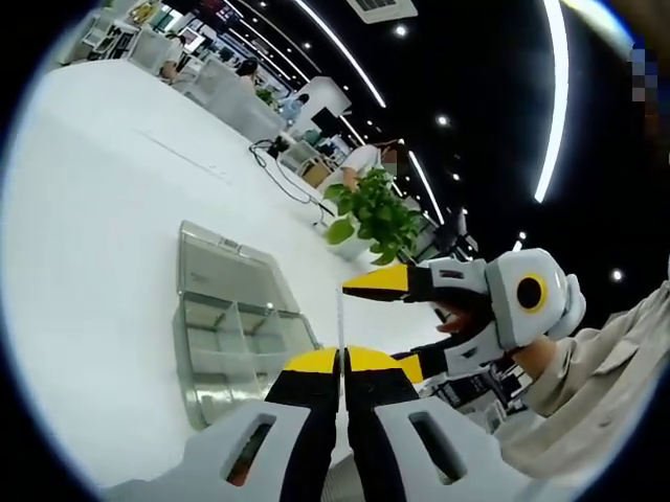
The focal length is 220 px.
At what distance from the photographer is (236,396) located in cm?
16.0

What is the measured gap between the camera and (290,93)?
4.650 meters

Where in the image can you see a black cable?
(274, 164)

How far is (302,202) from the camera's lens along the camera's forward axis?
867 mm

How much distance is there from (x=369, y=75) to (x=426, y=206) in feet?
11.984

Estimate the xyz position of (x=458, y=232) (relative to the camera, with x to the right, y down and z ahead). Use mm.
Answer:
(1300, -195, 2184)

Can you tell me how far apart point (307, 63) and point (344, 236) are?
6215mm

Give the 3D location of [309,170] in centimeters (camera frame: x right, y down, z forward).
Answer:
(-58.9, -152.3, 401.7)

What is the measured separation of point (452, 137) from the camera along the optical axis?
3366mm

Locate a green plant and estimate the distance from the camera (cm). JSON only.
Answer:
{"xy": [371, 213], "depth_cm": 67.8}

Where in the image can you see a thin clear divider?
[339,313]

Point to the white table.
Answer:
(93, 261)

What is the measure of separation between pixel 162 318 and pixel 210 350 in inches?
2.33

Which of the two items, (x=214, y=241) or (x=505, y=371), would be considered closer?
(x=214, y=241)

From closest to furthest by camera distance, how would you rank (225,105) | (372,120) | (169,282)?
(169,282) → (225,105) → (372,120)

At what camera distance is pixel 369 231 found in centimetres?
69.9

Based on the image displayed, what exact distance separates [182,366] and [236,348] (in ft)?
0.189

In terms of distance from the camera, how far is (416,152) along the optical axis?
15.770 feet

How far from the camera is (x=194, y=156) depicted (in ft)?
1.328

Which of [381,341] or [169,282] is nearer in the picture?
[169,282]

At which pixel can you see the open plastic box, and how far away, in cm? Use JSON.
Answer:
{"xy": [186, 345], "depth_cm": 12.5}

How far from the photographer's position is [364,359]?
0.290 feet
